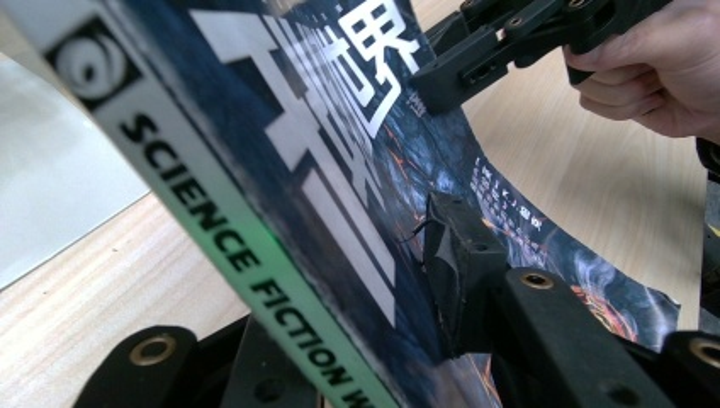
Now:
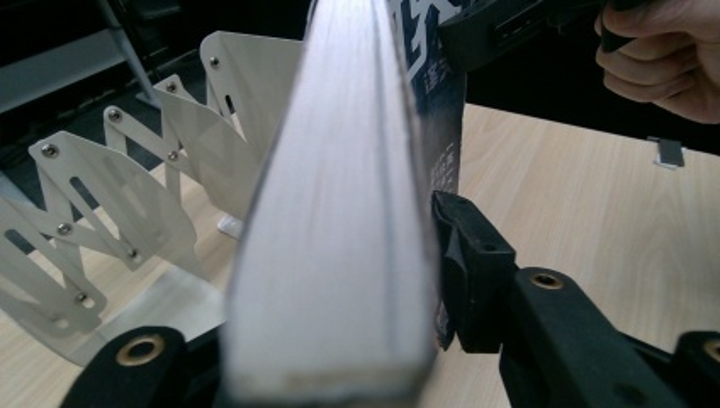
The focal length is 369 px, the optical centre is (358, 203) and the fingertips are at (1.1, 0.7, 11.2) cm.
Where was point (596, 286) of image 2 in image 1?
[564, 196]
